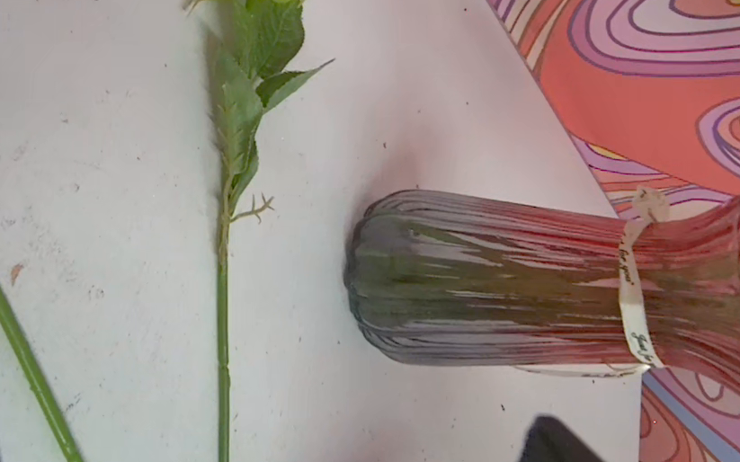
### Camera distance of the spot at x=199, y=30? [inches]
Roughly 11.9 in.

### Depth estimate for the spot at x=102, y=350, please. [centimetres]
Maybe 26.2 cm.

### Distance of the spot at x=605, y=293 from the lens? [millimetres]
I'd estimate 327 mm.

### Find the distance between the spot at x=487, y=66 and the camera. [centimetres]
About 58.7 cm from the camera.

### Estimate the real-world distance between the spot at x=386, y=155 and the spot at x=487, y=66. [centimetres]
approx 19.9 cm

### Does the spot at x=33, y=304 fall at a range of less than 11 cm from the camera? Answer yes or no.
No

